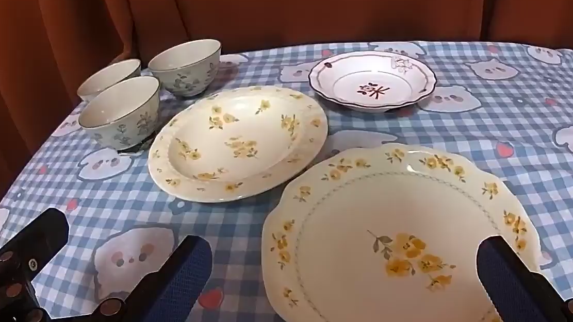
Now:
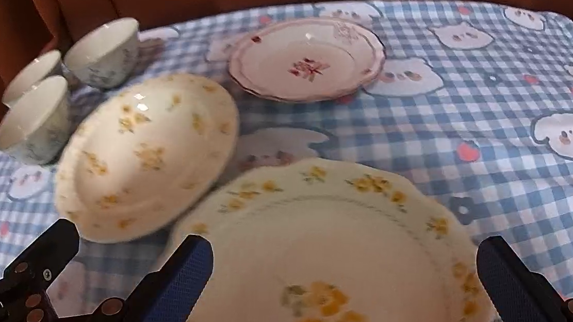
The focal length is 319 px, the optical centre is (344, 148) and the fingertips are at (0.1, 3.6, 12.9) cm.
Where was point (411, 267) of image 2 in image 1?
[472, 221]
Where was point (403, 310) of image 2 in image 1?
[469, 253]
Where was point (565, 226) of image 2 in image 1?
out of view
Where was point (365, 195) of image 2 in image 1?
[434, 170]
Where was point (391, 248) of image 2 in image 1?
[456, 207]
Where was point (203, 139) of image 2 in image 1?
[295, 133]
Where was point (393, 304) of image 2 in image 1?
[461, 248]
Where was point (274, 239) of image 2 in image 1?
[365, 202]
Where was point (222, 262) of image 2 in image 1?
[323, 218]
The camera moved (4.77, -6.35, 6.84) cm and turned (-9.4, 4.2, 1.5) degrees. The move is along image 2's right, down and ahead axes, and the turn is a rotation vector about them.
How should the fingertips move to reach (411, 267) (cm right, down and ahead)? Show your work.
Same point in image 1: (472, 221)
Lens distortion: small
With the camera's turn undone = (472, 221) rotated by (9.4, -4.2, -1.5) degrees = (444, 163)
Disparity in y = 163 - 267 = -104 px
Pixels from centre = 163 - 148 = 15 px
Depth = (focal length * move down - pixels from centre * move ahead) / disparity = (319 * (-6.35) - 15 * 6.84) / (-104) = (-2025.65 - 102.6) / (-104) = -2128.25 / (-104) = 20.5 cm
Right of the camera ~ 4.6 cm
Down from the camera ~ 8.2 cm
Offset = (right, down, depth) - fingertips = (4.6, 8.2, 20.5) - (0.1, 3.6, 12.9) = (4.5, 4.6, 7.6) cm
Between the fingers? no
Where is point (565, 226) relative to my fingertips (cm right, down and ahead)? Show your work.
Same point in image 1: out of view, so can't triangulate
Estimated depth ~ 23.1 cm
Right of the camera ~ 19.9 cm
Down from the camera ~ 7.1 cm
Offset = (right, down, depth) - fingertips = (19.9, 7.1, 23.1) - (0.1, 3.6, 12.9) = (19.8, 3.5, 10.2) cm
Between the fingers? no
